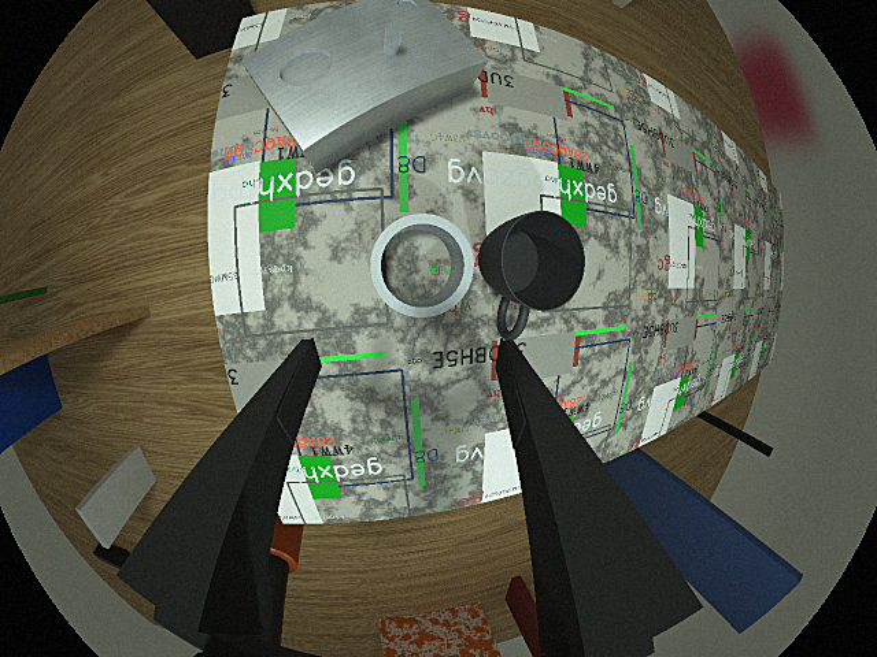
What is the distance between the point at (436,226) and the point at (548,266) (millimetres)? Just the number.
142
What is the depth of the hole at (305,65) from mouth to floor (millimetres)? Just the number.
8
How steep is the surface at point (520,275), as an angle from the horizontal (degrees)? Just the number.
0
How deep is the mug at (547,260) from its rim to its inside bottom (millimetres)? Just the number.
77
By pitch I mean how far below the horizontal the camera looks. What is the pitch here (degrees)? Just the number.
72
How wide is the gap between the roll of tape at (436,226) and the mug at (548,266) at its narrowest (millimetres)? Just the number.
15
